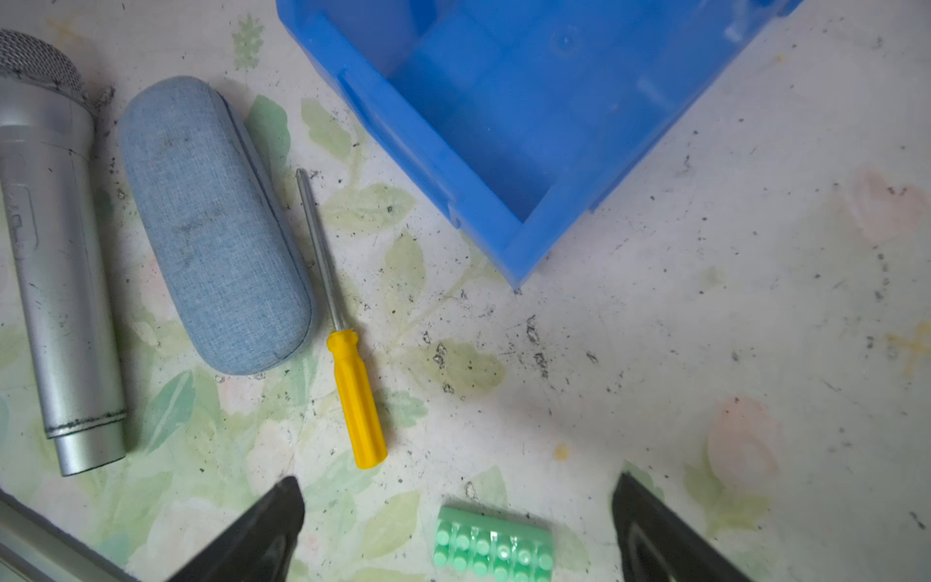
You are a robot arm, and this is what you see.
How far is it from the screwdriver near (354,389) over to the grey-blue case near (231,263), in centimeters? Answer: 8.4 centimeters.
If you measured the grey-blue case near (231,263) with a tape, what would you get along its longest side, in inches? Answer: 6.1 inches.
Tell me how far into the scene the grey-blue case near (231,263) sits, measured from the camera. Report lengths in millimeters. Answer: 161 millimeters.
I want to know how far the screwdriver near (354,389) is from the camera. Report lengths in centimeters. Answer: 17.0 centimeters.
